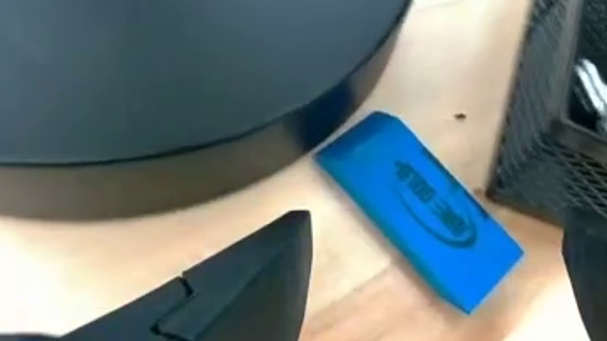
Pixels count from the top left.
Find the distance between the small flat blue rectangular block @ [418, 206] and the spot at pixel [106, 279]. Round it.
about 0.06 meters
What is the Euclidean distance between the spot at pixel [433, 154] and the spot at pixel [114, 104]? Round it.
about 0.07 meters
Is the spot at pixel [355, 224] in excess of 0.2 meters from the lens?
nope
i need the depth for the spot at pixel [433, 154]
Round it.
about 0.12 meters
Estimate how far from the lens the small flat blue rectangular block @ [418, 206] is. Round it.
about 0.12 meters
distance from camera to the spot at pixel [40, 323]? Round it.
about 0.11 meters
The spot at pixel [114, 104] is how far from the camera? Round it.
about 0.10 meters
